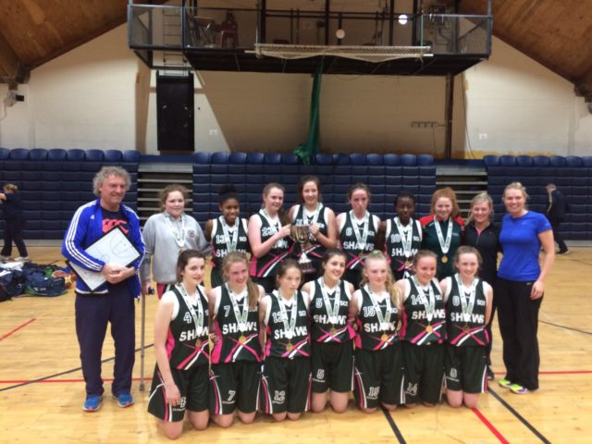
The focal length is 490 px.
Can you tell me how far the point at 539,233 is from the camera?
3.51 m

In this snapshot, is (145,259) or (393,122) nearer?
(145,259)

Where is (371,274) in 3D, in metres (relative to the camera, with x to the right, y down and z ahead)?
(0.50, 0.35, 3.29)

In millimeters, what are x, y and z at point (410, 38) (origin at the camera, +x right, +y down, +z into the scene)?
(2469, -3968, 10625)

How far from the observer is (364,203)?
3930mm

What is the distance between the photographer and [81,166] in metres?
11.3

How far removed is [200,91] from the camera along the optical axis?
40.1 feet

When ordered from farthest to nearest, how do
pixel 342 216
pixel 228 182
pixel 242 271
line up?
pixel 228 182
pixel 342 216
pixel 242 271

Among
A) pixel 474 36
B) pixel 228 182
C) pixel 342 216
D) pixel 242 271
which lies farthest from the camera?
pixel 228 182

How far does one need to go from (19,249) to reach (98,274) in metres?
7.06

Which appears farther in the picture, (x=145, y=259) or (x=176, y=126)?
(x=176, y=126)

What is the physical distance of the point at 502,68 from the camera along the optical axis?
41.6ft

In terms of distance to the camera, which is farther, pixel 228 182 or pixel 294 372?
pixel 228 182

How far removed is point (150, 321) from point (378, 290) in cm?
328

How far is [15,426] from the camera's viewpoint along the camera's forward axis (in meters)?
3.12

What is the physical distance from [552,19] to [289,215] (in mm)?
10591

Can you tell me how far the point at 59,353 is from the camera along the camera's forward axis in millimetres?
4512

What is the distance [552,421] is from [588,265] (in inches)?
289

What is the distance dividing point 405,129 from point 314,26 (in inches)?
138

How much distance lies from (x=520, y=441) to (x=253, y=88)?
10.8 m

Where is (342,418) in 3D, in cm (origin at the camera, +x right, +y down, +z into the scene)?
(31, 130, 326)

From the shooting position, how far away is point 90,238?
127 inches

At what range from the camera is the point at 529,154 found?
42.5 ft
